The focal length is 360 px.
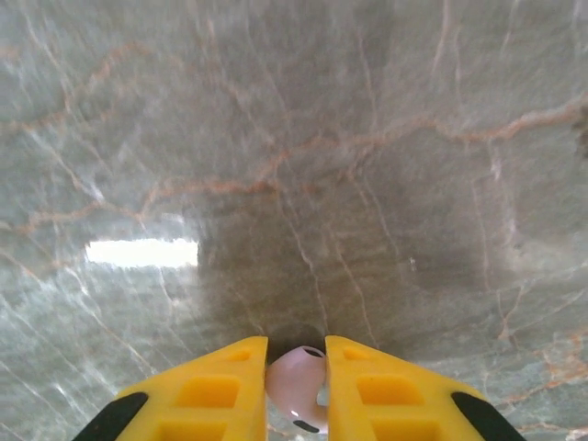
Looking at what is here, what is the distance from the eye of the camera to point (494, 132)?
6.9cm

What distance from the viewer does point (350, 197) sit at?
0.247 ft

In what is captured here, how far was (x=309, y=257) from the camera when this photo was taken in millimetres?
82

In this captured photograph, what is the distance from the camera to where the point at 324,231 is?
79mm

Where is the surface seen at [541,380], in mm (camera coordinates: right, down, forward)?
(67, 45, 97)

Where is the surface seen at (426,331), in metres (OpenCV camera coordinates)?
(0.033, 0.029, 0.090)

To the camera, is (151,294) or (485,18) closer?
(485,18)

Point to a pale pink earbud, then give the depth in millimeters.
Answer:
(299,376), 85 millimeters

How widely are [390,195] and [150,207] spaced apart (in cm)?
5.1

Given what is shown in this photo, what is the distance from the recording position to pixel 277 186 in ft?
0.24

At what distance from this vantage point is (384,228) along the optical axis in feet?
0.26

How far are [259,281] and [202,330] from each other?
0.02 m

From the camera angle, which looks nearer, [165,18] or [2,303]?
[165,18]

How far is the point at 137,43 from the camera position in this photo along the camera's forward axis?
0.06m

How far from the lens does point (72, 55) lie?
65 mm

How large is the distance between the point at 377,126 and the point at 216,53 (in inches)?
1.28
